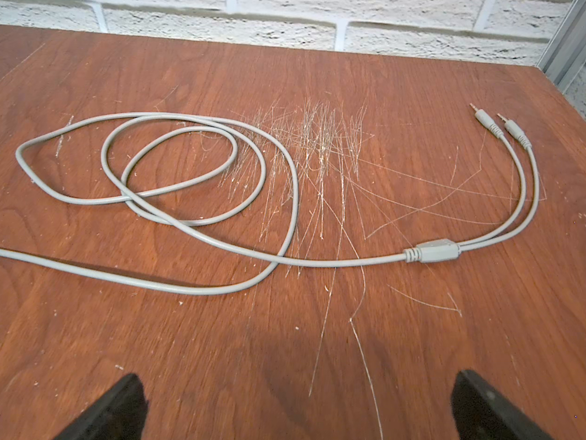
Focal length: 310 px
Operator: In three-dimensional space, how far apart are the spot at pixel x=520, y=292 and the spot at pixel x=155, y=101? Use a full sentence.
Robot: The spot at pixel x=520, y=292 and the spot at pixel x=155, y=101 are 32.9cm apart.
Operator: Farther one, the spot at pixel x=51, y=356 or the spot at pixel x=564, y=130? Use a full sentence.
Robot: Of the spot at pixel x=51, y=356 and the spot at pixel x=564, y=130, the camera is farther from the spot at pixel x=564, y=130.
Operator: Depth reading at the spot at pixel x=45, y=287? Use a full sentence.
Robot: The picture puts the spot at pixel x=45, y=287 at a depth of 18.7cm.
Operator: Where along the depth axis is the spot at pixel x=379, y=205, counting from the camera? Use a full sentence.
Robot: The spot at pixel x=379, y=205 is at a depth of 23.5cm.
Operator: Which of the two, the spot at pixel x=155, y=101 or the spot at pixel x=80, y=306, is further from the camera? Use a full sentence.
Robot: Of the spot at pixel x=155, y=101 and the spot at pixel x=80, y=306, the more remote from the camera is the spot at pixel x=155, y=101.
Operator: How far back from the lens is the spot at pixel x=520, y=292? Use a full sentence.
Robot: In this image, the depth of the spot at pixel x=520, y=292 is roughly 19.7cm.
